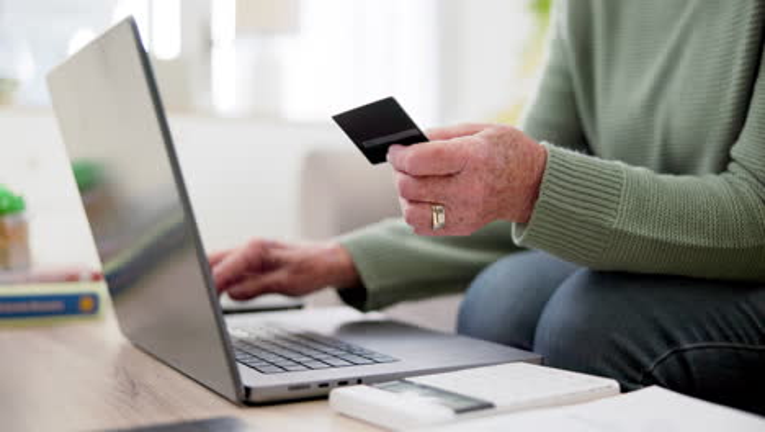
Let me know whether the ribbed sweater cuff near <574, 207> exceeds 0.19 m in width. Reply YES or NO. NO
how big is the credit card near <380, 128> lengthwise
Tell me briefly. The longest measurement of the credit card near <380, 128> is around 0.075 m.
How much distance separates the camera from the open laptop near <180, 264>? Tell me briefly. The camera sees the open laptop near <180, 264> at a depth of 0.923 m.
